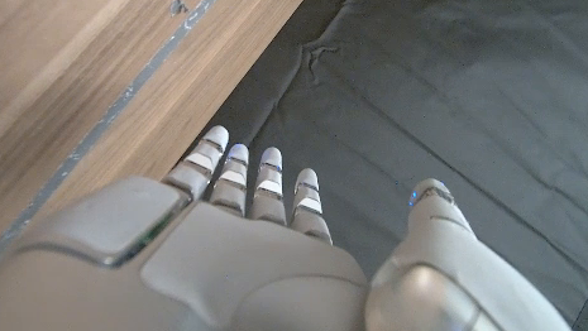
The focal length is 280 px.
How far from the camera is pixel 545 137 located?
590 millimetres

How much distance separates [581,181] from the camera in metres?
0.595

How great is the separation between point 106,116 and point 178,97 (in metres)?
0.109

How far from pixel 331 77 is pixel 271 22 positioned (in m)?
0.152

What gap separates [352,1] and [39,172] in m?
0.563

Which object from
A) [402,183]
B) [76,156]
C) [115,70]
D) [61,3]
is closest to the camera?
[61,3]

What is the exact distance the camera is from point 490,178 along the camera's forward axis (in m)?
0.572

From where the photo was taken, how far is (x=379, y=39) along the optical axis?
561 millimetres

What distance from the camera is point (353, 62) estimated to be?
0.551 metres

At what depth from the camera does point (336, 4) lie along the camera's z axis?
0.558m

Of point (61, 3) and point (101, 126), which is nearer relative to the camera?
point (61, 3)

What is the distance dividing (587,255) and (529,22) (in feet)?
1.553

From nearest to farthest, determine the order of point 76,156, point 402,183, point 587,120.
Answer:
point 76,156, point 402,183, point 587,120

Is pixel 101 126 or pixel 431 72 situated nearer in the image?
pixel 101 126

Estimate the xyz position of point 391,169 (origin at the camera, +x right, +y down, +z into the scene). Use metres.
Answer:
(0.190, 0.007, 0.546)

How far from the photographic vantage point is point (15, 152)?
7.11 inches

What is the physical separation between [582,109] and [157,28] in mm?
824

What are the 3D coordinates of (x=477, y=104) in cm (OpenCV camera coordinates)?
(37.9, -11.8, 57.6)

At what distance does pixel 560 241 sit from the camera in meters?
0.585

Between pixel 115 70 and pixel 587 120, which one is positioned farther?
pixel 587 120

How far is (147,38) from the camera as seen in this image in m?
0.220

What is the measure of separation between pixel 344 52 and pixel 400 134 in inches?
7.34

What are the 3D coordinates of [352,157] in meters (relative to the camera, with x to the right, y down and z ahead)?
(0.112, -0.016, 0.538)
